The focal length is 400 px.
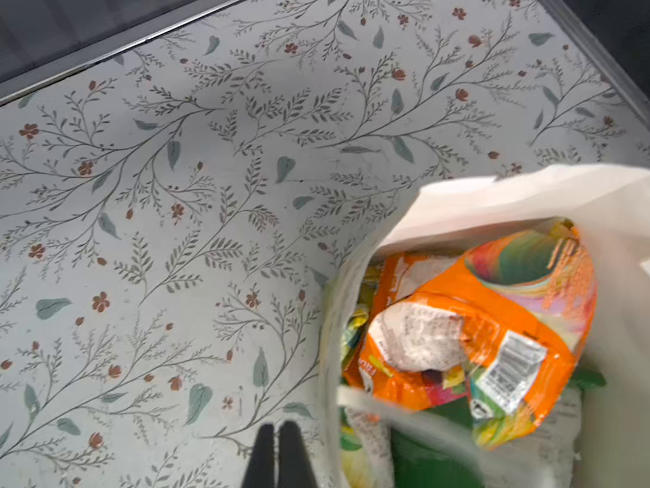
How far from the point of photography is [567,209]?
0.22m

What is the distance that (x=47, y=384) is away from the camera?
33.7 centimetres

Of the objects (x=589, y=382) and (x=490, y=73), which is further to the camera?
(x=490, y=73)

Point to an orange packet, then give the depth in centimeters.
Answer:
[478,331], 21.5 centimeters

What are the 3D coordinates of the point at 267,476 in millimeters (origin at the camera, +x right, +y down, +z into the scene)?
(-11, 41, 77)

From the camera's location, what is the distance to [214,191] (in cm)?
40.2

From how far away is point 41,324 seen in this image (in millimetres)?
347

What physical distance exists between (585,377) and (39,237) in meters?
0.45

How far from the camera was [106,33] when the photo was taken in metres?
0.44

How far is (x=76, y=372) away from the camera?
1.126ft

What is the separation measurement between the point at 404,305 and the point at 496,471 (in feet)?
0.40

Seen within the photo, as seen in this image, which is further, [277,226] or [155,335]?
[277,226]

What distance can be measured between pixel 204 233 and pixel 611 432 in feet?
1.09

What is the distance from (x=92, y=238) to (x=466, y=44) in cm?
46.6

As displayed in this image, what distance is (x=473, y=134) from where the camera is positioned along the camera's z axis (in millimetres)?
461

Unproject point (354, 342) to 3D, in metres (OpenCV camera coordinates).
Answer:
(0.016, 0.057, 0.260)

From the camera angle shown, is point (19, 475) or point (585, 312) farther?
point (19, 475)

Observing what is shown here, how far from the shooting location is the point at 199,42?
44.0 centimetres
